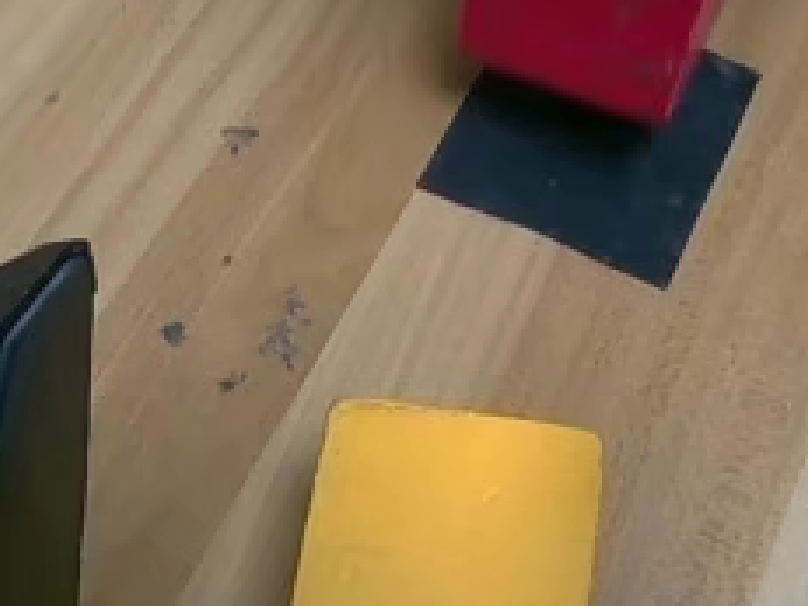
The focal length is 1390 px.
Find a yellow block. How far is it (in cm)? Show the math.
Location: (445, 569)
Edge pixels: (296, 559), (587, 601)
Size in the image = √((587 - 296)² + (601 - 559)²) = 294 px
Real size ≈ 3.8 cm
Distance from the camera = focal length × real size / size in the image = 1390 × 3.8 / 294 = 18.0 cm
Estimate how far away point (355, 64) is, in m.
0.274
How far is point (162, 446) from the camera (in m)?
0.232
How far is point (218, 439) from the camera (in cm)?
23.3
